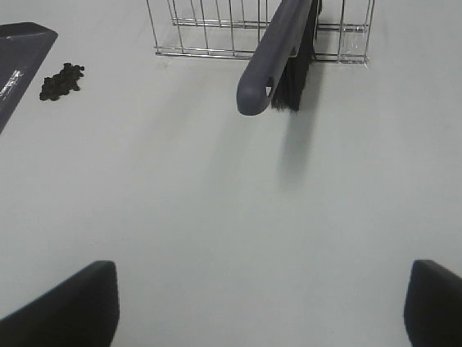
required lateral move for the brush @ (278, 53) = Right.
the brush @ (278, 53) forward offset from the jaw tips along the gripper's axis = 28.5 cm.
